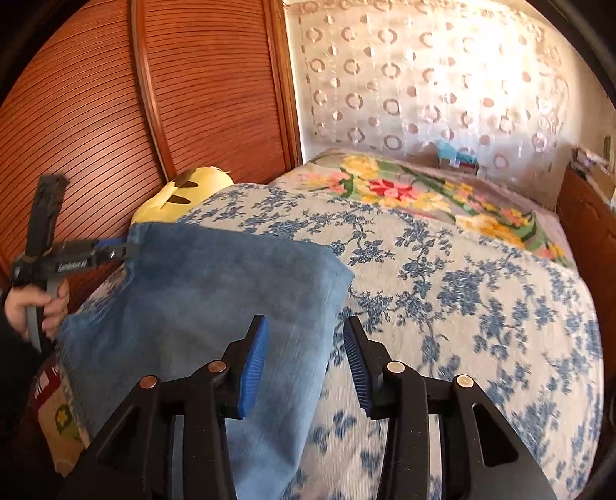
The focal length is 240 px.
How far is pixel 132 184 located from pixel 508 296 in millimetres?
922

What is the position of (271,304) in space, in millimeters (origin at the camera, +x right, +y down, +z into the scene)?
(-25, 31, 173)

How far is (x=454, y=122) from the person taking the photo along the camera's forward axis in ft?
4.16

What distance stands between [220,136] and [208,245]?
796 millimetres

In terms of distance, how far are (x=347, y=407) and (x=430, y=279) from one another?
0.15 metres

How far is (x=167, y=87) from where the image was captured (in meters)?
0.52

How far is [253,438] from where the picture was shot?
11.7 cm

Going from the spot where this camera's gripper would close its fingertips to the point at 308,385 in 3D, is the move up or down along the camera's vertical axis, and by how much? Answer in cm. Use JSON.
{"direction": "down", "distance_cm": 4.3}

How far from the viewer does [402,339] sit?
0.17 meters

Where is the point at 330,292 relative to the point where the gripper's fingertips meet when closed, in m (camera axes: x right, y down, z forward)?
(0.017, -0.014, 0.046)

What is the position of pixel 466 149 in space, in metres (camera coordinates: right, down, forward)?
(1.202, -0.851, 1.336)

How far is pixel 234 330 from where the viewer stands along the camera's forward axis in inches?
6.33

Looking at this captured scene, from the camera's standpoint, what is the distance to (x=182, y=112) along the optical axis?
61.7cm

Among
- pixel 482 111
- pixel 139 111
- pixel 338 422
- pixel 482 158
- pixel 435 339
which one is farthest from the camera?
pixel 482 158

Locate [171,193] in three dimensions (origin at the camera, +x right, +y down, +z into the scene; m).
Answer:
(-0.400, -0.206, 0.606)

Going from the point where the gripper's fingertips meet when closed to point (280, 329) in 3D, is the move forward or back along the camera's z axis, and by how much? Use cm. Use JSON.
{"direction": "forward", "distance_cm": 3.0}

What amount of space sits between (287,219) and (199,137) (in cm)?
66.4

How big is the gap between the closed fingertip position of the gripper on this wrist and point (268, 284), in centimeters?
6.5

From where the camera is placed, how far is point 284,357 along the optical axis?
5.76 inches

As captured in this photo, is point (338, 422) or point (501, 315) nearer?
point (338, 422)

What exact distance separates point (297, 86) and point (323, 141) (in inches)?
22.99

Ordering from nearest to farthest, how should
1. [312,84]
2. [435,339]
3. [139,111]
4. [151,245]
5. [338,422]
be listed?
[338,422]
[435,339]
[151,245]
[139,111]
[312,84]

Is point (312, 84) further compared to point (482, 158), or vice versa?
point (312, 84)

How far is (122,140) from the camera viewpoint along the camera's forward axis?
498 mm

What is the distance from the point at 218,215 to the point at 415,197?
2.616 feet

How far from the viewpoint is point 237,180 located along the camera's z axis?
0.96 metres

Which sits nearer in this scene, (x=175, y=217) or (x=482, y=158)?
(x=175, y=217)
